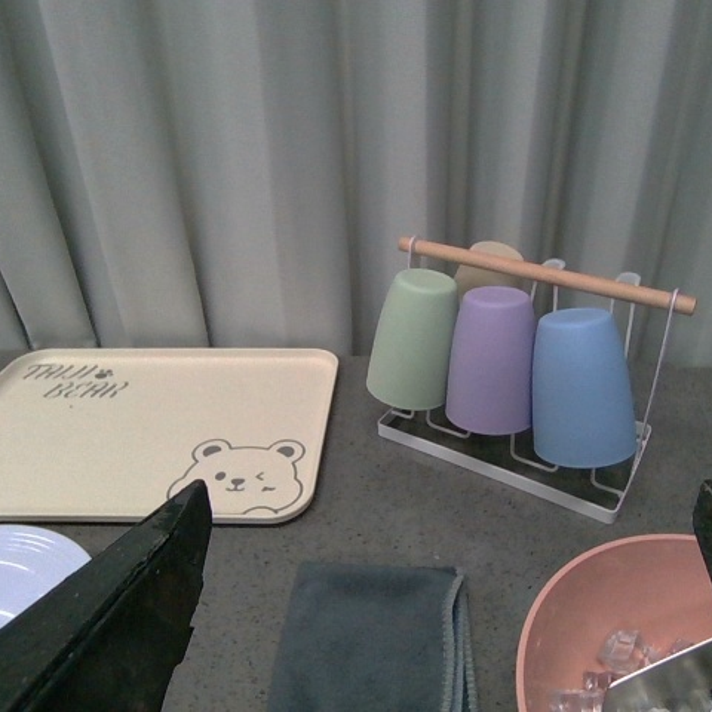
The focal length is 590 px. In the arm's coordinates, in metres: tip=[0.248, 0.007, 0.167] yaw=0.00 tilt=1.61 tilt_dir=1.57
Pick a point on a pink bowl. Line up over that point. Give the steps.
Pink bowl: at (629, 625)
Spot straight below the gripper: below the image
Offset right in the image: about 0.124 m
Offset up in the image: about 0.156 m
Image right, in the arm's axes = (cos(yaw), sin(yaw)) = (cos(0.00), sin(0.00)) = (1.000, 0.000)
Image up, in the arm's axes = (-sin(yaw), cos(yaw)) = (0.000, 1.000)
Move = offset right * image right + offset up * image up = 0.124 * (1.000, 0.000) + 0.156 * (0.000, 1.000) = (0.124, 0.156) m
Goal = tip + move = (0.248, 0.007) + (0.124, 0.156) = (0.372, 0.163) m
Length of the move = sqrt(0.124^2 + 0.156^2) = 0.199 m
Lined up before the move (within 0.02 m)? 0.199 >= 0.02, so no
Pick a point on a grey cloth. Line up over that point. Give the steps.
Grey cloth: at (370, 637)
Spot straight below the gripper: below the image
Offset right in the image: about -0.031 m
Offset up in the image: about 0.174 m
Image right, in the arm's axes = (cos(yaw), sin(yaw)) = (cos(0.00), sin(0.00)) = (1.000, 0.000)
Image up, in the arm's axes = (-sin(yaw), cos(yaw)) = (0.000, 1.000)
Move = offset right * image right + offset up * image up = -0.031 * (1.000, 0.000) + 0.174 * (0.000, 1.000) = (-0.031, 0.174) m
Goal = tip + move = (0.248, 0.007) + (-0.031, 0.174) = (0.217, 0.181) m
Length of the move = sqrt((-0.031)^2 + 0.174^2) = 0.177 m
Lined up before the move (within 0.02 m)? 0.177 >= 0.02, so no
